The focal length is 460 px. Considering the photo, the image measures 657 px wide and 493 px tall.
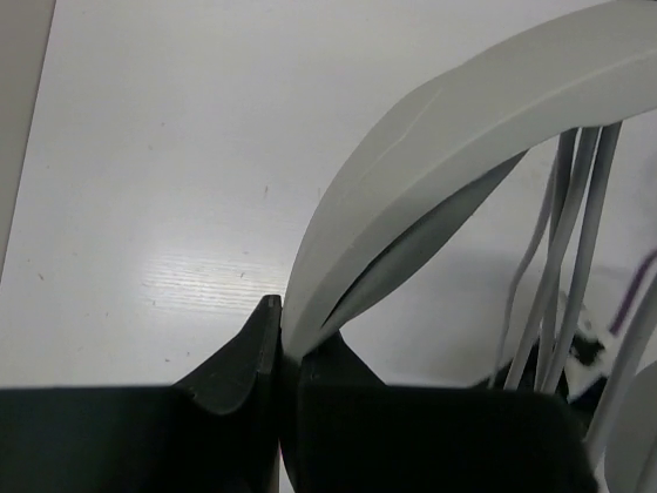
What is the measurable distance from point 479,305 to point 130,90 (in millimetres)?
496

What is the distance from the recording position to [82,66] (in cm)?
56.8

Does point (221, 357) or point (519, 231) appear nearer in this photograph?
point (221, 357)

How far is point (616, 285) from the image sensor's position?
54.7cm

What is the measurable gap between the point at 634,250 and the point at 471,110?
23.09 inches

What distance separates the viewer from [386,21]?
1.916 feet

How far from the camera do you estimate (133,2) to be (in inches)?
22.87

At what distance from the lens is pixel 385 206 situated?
0.08m

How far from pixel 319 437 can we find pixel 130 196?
1.879 ft

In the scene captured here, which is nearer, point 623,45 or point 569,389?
point 623,45

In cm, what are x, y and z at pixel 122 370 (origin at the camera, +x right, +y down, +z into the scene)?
(-23.9, 14.4, 52.2)

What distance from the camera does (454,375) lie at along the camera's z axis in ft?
1.74

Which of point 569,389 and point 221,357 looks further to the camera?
point 569,389

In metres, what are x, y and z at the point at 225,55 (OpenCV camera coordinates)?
(-0.128, -0.237, 0.574)

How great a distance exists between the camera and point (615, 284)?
0.55 meters

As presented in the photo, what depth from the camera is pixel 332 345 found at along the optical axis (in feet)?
0.33

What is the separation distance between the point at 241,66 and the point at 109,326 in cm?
35.3
